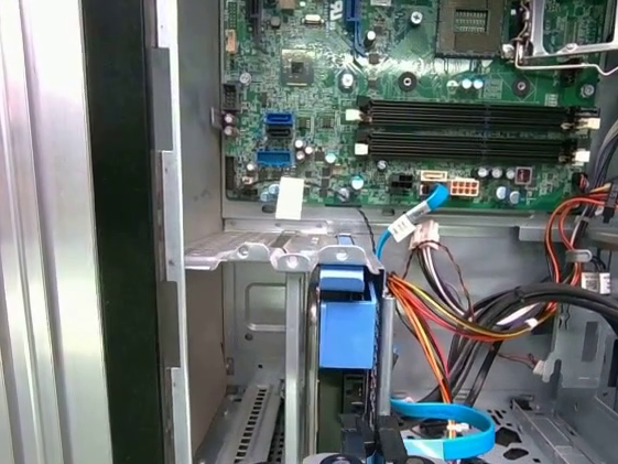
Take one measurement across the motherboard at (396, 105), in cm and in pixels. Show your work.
True span ~ 24.3 cm
Opposite edges: (221, 105), (593, 105)
Span in the image = 593 - 221 = 372 px
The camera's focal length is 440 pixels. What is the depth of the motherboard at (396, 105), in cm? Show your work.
Depth = focal length * true span / span in the image = 440 * 24.3 / 372 = 28.7 cm
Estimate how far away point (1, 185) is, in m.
0.31
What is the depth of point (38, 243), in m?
0.32
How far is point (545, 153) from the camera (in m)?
0.29
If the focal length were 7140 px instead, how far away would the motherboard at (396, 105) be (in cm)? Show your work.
Depth = focal length * true span / span in the image = 7140 * 24.3 / 372 = 466.4 cm
